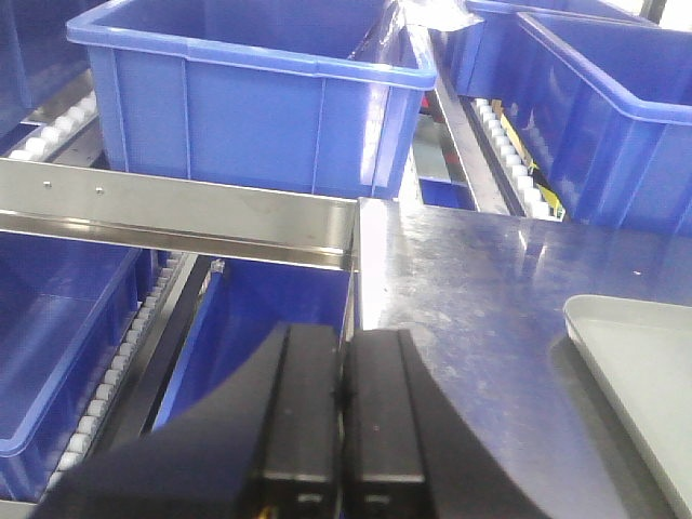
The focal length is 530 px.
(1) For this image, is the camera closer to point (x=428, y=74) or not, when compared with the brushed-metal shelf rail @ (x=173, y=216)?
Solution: Yep.
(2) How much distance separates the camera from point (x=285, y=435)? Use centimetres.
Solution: Roughly 8 cm.
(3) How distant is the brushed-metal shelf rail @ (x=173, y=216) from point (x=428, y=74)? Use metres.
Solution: Around 0.32 m, point to point.
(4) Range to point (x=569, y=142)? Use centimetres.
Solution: Point (x=569, y=142) sits about 67 cm away.
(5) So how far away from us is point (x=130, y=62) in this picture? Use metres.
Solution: Point (x=130, y=62) sits about 0.51 m away.
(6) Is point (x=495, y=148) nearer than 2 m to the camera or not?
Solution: Yep.
